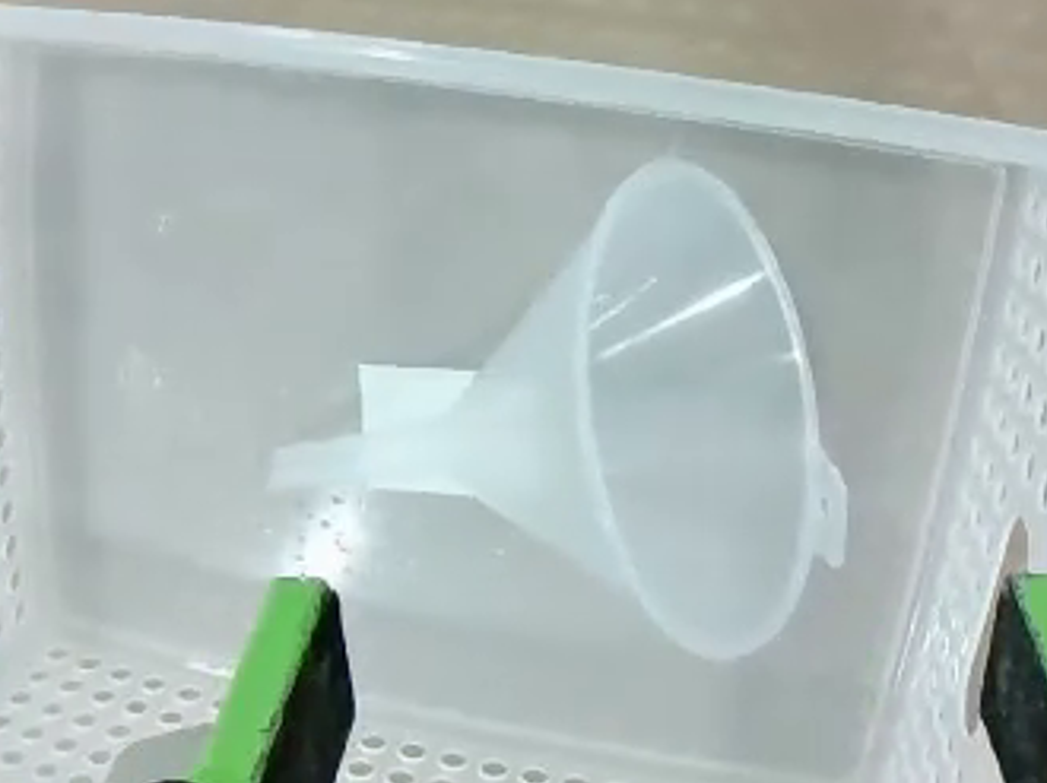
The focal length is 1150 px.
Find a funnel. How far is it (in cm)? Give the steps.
Pixel: (674, 410)
Endpoints: (506, 337), (735, 657)
Apparent size = sqrt((735 - 506)^2 + (657 - 337)^2) = 393 px
Real size: about 10.6 cm
Distance = focal length * real size / apparent size = 1150 * 10.6 / 393 = 31.0 cm
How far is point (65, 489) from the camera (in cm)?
32.0
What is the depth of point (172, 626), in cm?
32.7
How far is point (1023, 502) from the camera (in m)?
0.23
